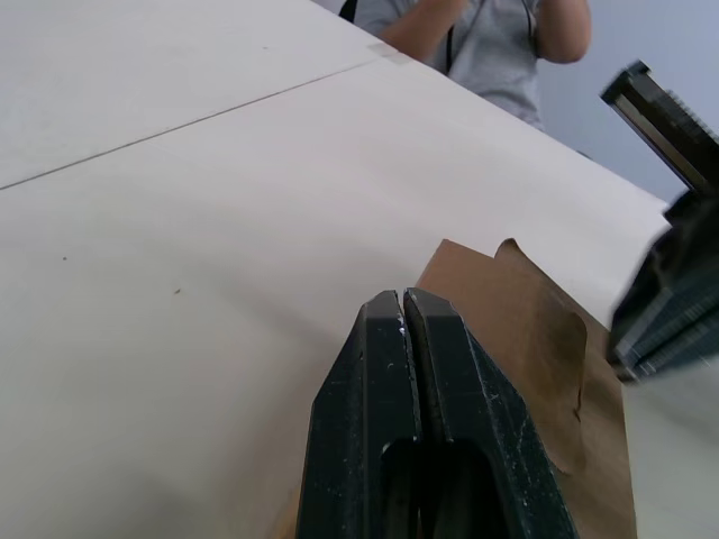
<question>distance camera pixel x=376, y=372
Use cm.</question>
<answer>6.5 centimetres</answer>
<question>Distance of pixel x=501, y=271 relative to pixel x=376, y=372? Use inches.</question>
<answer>3.0 inches</answer>
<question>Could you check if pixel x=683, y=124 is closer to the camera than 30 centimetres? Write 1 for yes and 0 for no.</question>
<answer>1</answer>
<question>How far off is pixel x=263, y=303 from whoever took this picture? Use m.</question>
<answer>0.182 metres</answer>
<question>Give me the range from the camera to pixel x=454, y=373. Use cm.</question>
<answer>6.4 centimetres</answer>
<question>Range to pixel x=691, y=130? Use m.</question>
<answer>0.152 metres</answer>
